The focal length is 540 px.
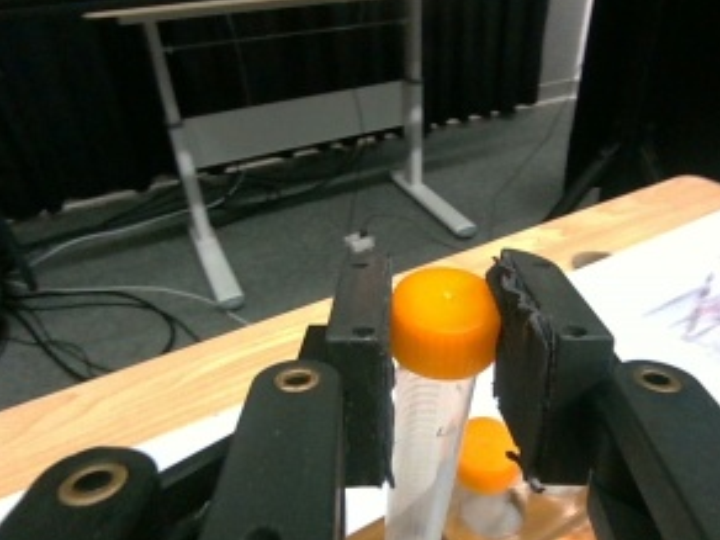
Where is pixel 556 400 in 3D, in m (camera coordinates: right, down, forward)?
(0.027, 0.018, 0.072)

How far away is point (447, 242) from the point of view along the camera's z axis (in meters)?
1.655

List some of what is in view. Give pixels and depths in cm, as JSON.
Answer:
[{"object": "orange-capped tube", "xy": [437, 353], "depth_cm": 8.4}]

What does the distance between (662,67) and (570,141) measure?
0.284m

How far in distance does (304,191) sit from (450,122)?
0.830 m

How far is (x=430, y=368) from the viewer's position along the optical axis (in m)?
0.087

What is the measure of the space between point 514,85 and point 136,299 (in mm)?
1904

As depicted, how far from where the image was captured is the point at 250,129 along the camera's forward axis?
5.410 feet

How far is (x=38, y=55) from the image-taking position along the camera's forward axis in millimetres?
1726

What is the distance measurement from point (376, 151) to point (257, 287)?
101.1 centimetres

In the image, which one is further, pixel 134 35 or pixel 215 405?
pixel 134 35

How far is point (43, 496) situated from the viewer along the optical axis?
0.056 m

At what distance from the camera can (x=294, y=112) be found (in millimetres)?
1677

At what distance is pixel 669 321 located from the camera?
0.380m

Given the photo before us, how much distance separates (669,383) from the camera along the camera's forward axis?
0.221ft

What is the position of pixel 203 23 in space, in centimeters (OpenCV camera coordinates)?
(-48.9, -77.5, 172.6)

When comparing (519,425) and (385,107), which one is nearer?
(519,425)

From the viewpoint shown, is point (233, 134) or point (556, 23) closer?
point (233, 134)
